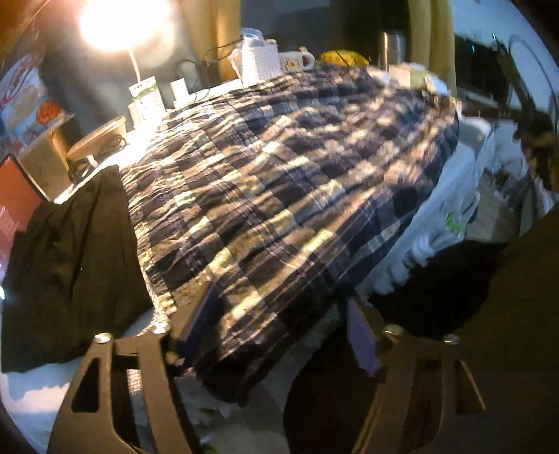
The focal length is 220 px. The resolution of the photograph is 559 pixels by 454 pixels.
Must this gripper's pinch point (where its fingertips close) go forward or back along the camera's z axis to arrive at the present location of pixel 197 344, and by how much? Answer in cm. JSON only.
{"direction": "back", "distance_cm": 4.8}

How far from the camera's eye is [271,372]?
101mm

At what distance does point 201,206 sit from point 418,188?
174 millimetres

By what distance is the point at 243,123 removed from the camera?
0.772 ft

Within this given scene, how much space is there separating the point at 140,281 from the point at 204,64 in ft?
1.819

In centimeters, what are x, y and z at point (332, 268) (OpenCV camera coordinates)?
(3.2, 2.2, 12.1)

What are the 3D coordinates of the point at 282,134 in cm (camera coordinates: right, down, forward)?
(0.5, -10.4, 21.5)

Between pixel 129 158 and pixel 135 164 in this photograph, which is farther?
pixel 129 158

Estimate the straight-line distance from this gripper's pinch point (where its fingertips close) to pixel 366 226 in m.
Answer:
0.069

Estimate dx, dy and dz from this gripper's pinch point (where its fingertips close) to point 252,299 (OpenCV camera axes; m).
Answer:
(-0.013, 0.001, -0.022)

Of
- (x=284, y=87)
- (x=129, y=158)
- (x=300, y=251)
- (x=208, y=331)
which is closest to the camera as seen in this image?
(x=208, y=331)

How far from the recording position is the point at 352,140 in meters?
0.195

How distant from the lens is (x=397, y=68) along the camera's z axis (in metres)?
0.378

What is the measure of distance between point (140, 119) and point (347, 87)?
0.447 metres

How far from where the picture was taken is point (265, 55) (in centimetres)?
40.8

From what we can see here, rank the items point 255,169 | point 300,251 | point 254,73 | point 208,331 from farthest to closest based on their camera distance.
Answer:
point 254,73 → point 255,169 → point 300,251 → point 208,331

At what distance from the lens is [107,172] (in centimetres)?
21.4

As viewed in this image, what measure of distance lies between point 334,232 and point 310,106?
0.228m

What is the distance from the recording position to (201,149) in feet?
0.706

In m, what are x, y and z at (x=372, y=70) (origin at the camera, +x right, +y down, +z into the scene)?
(0.252, -0.427, 0.410)

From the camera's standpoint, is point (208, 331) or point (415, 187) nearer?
point (208, 331)

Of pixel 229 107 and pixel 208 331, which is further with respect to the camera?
pixel 229 107

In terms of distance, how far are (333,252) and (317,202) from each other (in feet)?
0.140

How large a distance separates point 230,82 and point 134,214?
1.611 feet

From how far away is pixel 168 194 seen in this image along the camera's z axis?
0.176 metres

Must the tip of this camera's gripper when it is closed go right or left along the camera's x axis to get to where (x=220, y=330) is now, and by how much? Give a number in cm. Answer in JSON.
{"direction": "left", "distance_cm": 2.9}

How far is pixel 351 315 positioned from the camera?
0.095 meters
